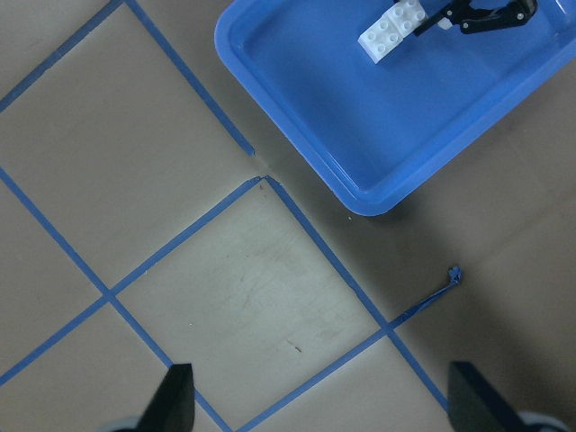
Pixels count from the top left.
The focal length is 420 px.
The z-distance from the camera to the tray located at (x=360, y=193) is 46.7 cm.
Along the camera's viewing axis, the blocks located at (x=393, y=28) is 42.5 cm out.
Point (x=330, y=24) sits 44.5 cm from the camera.
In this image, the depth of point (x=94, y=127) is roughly 46.5 cm.
